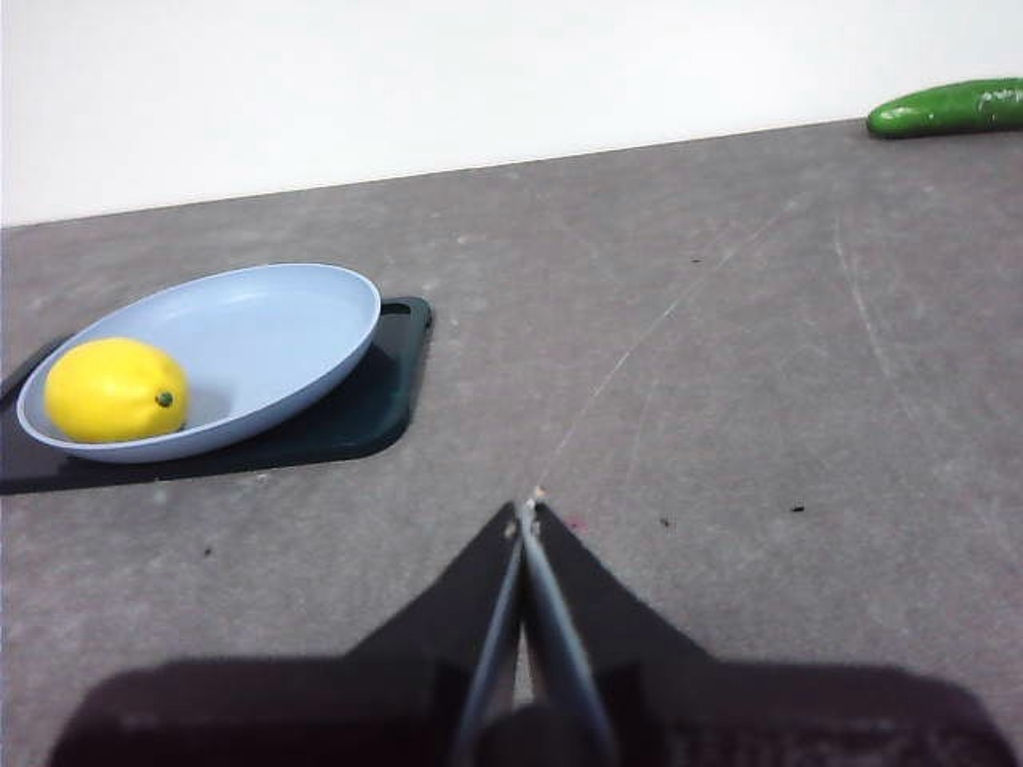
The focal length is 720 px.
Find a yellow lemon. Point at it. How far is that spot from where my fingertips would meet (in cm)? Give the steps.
Where the fingertips would meet: at (529, 554), depth ≈ 12.3 cm
Yellow lemon: at (114, 390), depth ≈ 34.2 cm
Forward = object depth − fingertip depth = 34.2 − 12.3 = 21.9 cm
Right of the fingertips ≈ -19.4 cm
Down from the fingertips ≈ -2.5 cm
Distance = √(forward² + right² + down²) = √(21.9² + (-19.4)² + (-2.5)²) = 29.4 cm
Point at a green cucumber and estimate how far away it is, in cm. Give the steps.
Position in the image: (947, 107)
Edges: (942, 85), (946, 134)
Apparent size = √((946 − 942)² + (134 − 85)²) = 49 px
Real size ≈ 4.1 cm
Distance from the camera = focal length × real size ÷ apparent size = 720 × 4.1 ÷ 49 = 60.2 cm
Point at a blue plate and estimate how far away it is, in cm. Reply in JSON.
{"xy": [282, 328], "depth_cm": 46.2}
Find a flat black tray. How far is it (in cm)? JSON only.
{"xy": [384, 406], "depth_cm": 38.7}
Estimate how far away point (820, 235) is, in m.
0.502
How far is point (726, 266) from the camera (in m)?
0.483
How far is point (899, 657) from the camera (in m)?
0.234
